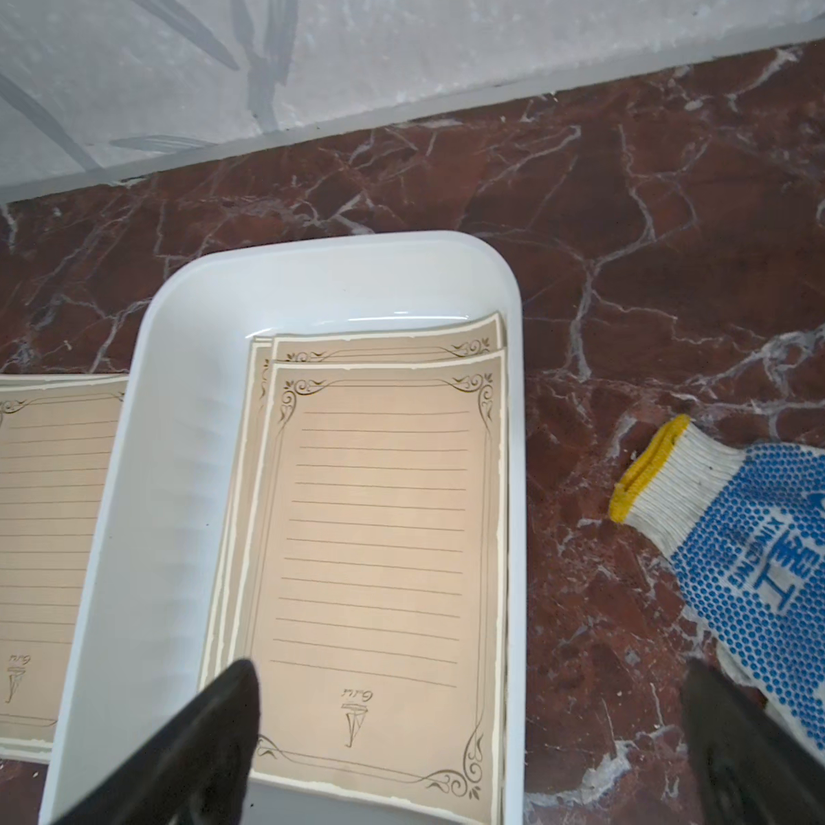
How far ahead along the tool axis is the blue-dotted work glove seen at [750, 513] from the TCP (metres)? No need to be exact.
0.15 m
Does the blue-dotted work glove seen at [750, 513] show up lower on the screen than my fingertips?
No
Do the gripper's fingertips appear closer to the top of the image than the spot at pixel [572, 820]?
Yes
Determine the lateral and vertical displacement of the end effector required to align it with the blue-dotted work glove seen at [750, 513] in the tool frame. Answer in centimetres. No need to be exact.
Right by 16 cm; down by 8 cm
